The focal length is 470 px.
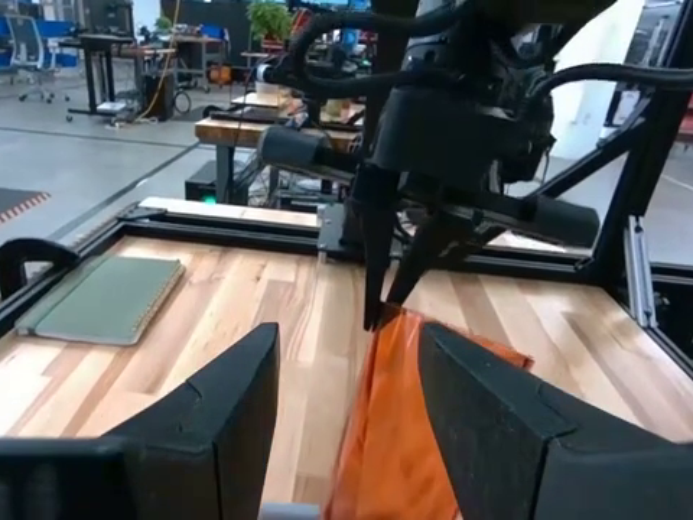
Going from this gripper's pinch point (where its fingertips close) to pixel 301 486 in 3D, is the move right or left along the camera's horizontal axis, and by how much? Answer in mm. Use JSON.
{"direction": "left", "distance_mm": 36}

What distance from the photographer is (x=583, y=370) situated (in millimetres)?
515

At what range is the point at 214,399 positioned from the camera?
66 mm

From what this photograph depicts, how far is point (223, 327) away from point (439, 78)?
370mm

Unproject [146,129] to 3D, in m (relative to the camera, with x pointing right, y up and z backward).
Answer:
(-2.208, 1.441, -5.003)

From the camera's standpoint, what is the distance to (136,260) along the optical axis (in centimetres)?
60.2

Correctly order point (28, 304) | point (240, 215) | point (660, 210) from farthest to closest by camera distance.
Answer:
point (660, 210) → point (240, 215) → point (28, 304)

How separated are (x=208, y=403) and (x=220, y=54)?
6027mm

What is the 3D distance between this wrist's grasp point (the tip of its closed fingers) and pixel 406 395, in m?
0.144

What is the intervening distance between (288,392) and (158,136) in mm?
5079

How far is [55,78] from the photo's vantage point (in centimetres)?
574.0

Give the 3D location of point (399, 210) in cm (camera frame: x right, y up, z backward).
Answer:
(2.8, 2.7, -25.6)

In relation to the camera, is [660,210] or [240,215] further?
[660,210]

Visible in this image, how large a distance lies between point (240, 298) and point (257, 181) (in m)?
2.139

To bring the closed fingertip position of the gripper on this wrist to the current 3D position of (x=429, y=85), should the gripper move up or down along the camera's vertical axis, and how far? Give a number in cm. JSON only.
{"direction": "up", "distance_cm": 10.5}

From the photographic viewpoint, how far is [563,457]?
58 mm

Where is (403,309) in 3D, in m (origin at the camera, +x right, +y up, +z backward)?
(0.031, -0.028, -0.263)

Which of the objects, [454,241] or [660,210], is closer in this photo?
[454,241]

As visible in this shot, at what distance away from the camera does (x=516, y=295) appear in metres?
0.658

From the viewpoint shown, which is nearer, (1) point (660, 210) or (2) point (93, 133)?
(1) point (660, 210)

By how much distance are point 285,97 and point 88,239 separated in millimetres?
1377

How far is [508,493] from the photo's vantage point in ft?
0.230

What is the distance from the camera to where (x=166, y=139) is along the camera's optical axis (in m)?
4.788

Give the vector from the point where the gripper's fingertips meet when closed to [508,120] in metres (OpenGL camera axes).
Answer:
(0.065, 0.078, -0.089)

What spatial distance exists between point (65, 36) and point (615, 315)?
6.205 metres

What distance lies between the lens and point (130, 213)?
0.738 metres

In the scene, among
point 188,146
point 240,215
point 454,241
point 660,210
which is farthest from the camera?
point 188,146
